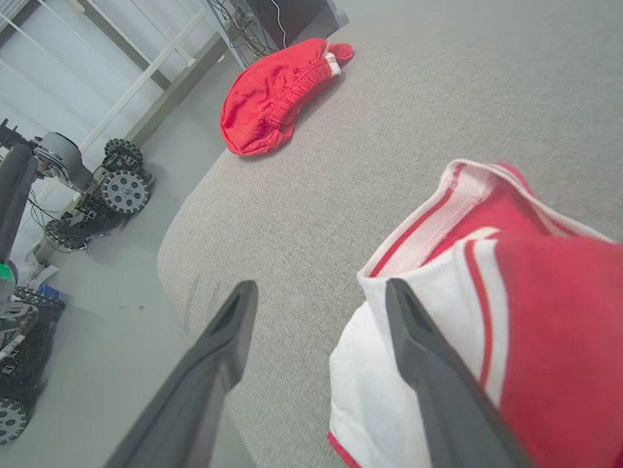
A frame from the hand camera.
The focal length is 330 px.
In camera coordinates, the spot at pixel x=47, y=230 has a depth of 1.72 m.
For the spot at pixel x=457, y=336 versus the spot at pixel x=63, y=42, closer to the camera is the spot at pixel x=457, y=336.
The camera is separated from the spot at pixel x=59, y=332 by 1.46 m.
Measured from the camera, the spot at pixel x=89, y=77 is 1.83 m away.
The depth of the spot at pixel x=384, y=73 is 0.34 m.
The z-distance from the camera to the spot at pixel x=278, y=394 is 0.22 m.
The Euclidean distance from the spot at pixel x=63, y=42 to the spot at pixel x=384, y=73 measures 2.13 m.
